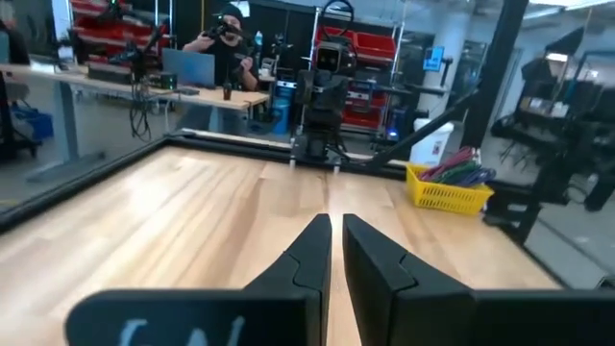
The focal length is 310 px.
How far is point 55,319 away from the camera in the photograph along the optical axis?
0.902ft

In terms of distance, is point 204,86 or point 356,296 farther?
point 204,86

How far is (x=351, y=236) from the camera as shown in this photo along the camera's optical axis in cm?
9.0

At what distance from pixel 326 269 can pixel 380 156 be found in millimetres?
744

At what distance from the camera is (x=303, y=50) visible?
158.17 inches

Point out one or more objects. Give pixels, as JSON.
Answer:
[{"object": "thin slit", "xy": [335, 226]}]

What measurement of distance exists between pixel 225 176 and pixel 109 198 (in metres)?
0.21

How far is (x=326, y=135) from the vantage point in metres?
0.76

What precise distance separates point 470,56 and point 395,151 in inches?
155.57

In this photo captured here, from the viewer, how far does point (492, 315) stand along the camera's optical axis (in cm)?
3.6

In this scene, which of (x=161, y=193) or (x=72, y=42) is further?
(x=72, y=42)

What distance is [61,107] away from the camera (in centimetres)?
250.6

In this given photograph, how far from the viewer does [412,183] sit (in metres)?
0.66

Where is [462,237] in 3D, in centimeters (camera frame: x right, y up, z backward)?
(26.6, -10.8, -54.0)

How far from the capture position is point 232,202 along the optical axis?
1.766 ft

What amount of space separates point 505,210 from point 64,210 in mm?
922

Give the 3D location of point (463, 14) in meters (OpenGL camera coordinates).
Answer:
(2.002, 2.099, -4.020)

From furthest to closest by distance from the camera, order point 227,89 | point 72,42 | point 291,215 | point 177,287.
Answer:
1. point 72,42
2. point 227,89
3. point 291,215
4. point 177,287
